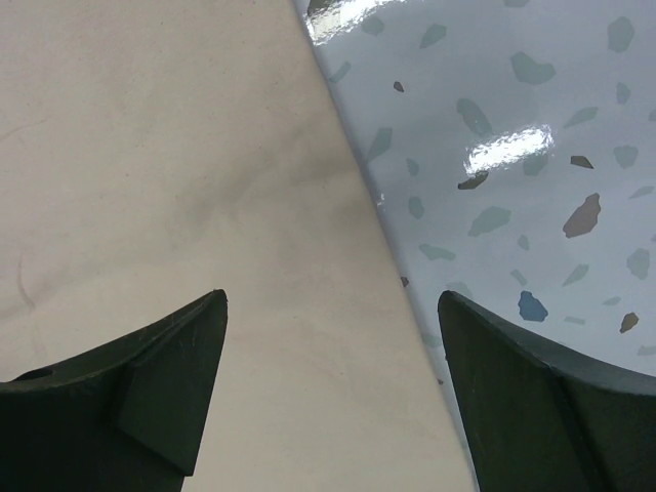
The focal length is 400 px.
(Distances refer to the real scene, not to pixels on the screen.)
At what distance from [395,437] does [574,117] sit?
0.696 feet

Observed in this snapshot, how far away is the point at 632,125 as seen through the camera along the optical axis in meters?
0.164

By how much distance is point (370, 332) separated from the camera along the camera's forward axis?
0.228m

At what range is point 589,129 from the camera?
0.167 metres

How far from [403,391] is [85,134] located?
222 mm

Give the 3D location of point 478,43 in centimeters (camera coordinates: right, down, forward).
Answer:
(5.6, -8.3, 15.8)

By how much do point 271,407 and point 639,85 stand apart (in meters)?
0.259

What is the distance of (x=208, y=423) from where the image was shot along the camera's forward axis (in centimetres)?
28.3

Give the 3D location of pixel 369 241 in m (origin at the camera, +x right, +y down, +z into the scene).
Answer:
(0.017, -0.006, 0.202)

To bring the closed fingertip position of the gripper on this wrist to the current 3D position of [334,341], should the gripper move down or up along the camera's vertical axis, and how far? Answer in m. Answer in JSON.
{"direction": "down", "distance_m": 0.034}

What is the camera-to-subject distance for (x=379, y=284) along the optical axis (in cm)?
21.3

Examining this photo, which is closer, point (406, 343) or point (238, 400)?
point (406, 343)

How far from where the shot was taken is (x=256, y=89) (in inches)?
6.89

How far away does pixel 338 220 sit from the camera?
19.9 cm

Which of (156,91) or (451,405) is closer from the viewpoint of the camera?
(156,91)

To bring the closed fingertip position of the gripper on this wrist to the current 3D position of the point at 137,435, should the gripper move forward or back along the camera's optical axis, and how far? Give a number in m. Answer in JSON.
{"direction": "back", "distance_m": 0.067}

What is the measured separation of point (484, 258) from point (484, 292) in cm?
2.0

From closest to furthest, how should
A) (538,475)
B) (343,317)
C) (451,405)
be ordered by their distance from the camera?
1. (538,475)
2. (343,317)
3. (451,405)

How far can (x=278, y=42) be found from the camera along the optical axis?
165 mm

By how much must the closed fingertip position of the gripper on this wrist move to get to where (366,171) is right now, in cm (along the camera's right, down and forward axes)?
(1.6, -5.6, 3.9)

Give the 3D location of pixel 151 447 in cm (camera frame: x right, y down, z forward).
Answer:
(-4.1, 4.3, 8.8)

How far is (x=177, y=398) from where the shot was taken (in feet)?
0.336

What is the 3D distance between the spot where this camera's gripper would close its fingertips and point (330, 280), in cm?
6.6

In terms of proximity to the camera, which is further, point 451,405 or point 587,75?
point 451,405

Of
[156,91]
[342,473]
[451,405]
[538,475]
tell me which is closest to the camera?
[538,475]

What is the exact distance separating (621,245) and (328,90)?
0.154 meters

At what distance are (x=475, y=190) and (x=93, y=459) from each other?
171mm
